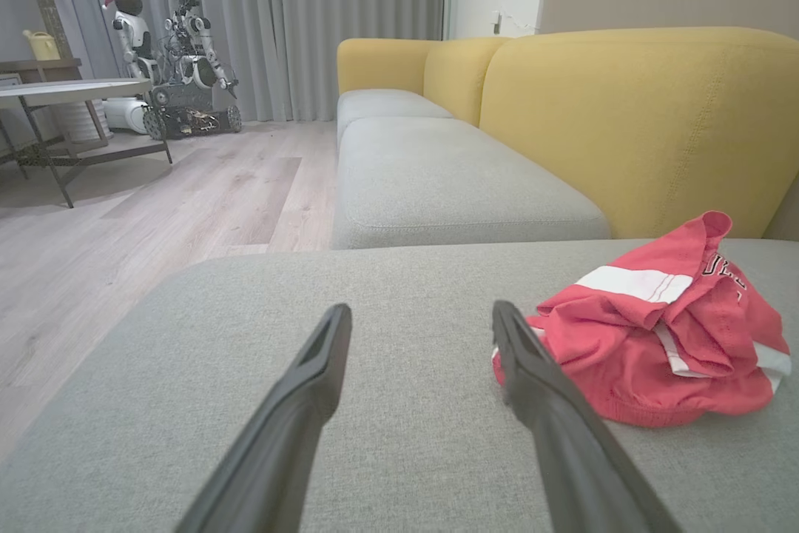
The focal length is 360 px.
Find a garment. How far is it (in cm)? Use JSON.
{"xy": [655, 347], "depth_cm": 26.7}
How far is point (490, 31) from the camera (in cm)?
216.3
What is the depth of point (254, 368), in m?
0.300
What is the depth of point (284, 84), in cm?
326.0
